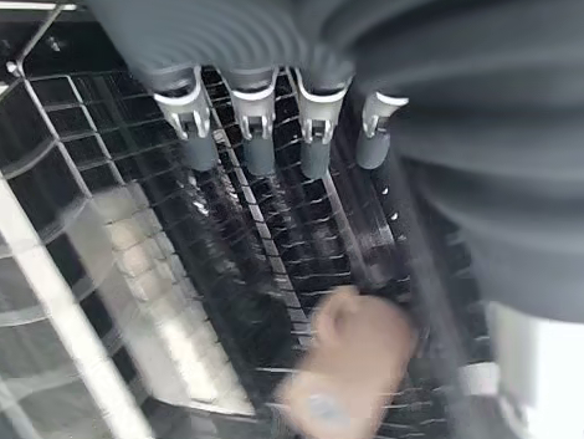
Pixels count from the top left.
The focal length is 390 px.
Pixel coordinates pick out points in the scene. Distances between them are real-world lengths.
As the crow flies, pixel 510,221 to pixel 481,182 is one centimetre.
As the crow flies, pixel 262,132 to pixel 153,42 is eight centimetres.
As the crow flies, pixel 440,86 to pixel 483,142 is one centimetre.
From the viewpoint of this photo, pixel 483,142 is six centimetres away.
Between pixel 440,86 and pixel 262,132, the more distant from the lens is pixel 262,132.
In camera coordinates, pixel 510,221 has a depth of seven centimetres.
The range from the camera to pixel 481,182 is seven centimetres.
